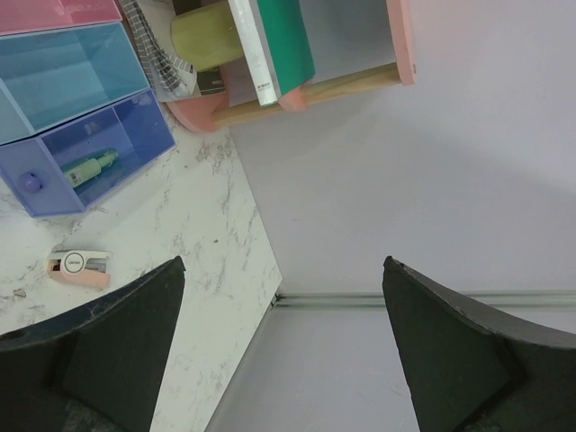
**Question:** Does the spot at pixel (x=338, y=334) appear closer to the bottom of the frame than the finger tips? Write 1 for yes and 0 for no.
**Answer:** 1.

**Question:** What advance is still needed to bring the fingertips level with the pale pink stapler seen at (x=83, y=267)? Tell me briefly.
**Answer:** Around 0.119 m to go.

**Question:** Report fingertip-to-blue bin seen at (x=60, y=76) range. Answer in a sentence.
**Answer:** I estimate 0.390 m.

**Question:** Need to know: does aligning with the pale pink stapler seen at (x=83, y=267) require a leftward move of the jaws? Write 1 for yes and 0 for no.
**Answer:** 1

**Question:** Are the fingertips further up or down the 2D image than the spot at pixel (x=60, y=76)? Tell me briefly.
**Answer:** In the 2D image, the fingertips appear further down.

